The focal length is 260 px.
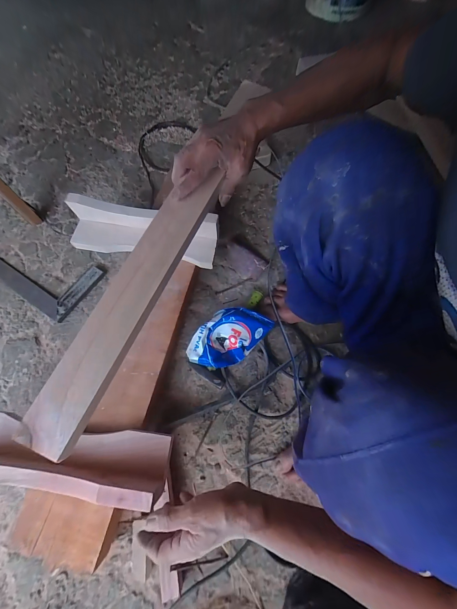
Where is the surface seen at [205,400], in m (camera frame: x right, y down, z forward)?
(-0.048, 0.204, 0.543)

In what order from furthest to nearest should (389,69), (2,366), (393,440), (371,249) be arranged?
(2,366), (389,69), (371,249), (393,440)

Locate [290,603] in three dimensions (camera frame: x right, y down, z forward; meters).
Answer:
(0.097, 0.465, 0.399)

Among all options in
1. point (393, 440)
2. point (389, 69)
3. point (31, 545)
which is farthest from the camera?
point (31, 545)

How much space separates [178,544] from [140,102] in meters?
1.170

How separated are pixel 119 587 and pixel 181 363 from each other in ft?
1.265

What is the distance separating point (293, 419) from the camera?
1.740 ft

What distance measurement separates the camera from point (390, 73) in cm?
35.6

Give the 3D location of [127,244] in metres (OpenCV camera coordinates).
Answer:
(-0.227, -0.136, 0.577)

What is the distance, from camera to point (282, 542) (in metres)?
0.285

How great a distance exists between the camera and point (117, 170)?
77.2 cm

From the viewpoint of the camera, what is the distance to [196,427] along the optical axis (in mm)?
525

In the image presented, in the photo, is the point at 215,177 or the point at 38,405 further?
the point at 215,177

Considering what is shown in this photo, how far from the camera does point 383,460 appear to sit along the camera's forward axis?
0.136 metres

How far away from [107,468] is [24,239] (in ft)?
2.021

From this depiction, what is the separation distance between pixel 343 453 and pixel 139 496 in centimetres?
33.6

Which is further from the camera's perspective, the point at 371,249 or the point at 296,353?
the point at 296,353

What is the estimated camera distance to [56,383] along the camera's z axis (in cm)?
29.4

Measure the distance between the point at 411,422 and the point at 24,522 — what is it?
588mm

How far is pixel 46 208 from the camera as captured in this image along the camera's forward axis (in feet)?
2.327

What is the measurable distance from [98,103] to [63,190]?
385mm

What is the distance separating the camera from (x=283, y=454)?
0.493m

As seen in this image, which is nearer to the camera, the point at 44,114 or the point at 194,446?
the point at 194,446
